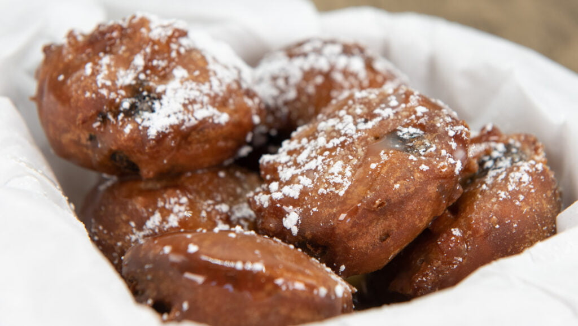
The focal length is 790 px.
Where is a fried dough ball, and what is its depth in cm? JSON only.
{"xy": [144, 98], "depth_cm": 20.1}
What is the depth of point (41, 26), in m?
0.245
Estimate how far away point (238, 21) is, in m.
0.270
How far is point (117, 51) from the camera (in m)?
0.207
